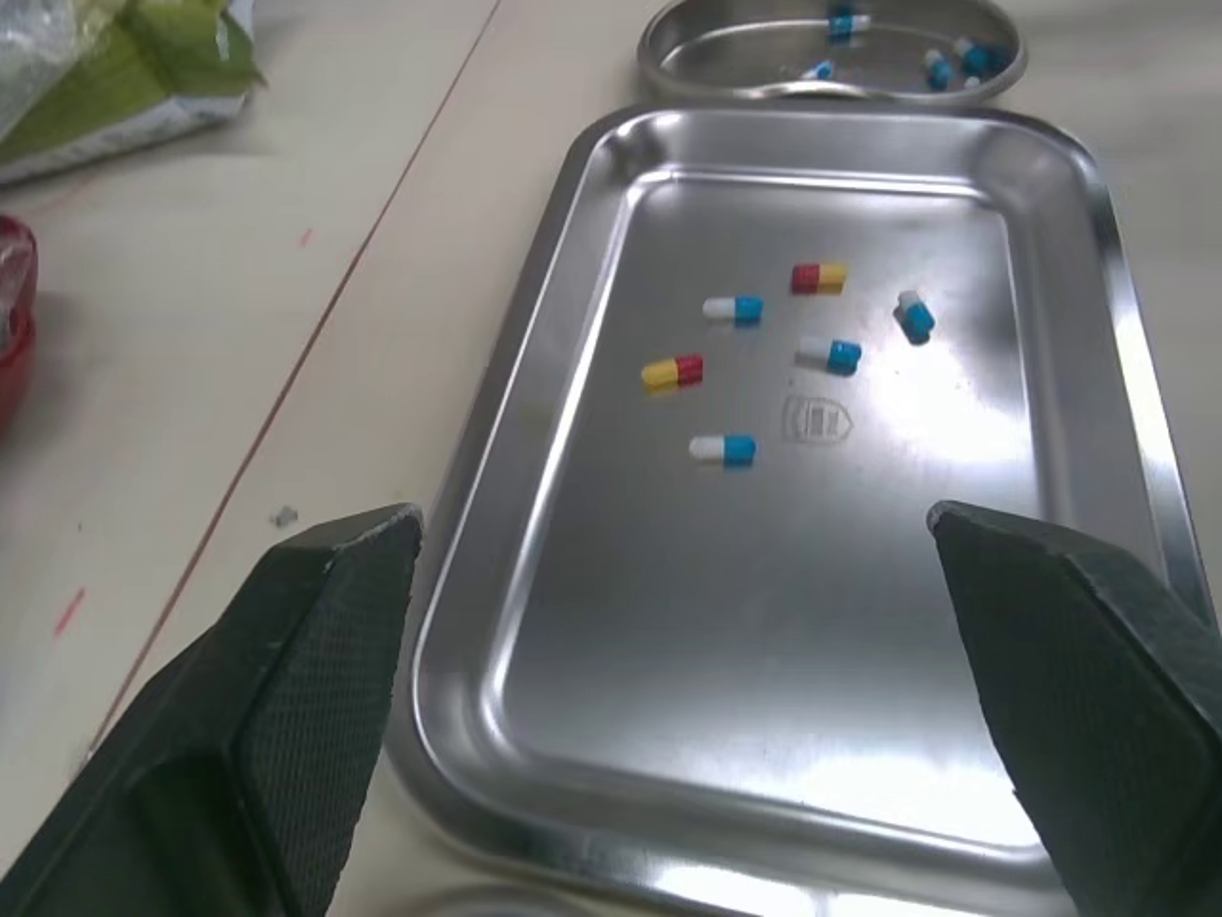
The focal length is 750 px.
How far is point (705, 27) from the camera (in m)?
0.395
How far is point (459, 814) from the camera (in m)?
0.177
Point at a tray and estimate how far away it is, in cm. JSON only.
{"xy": [707, 48], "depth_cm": 39.1}
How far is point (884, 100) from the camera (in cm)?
32.1
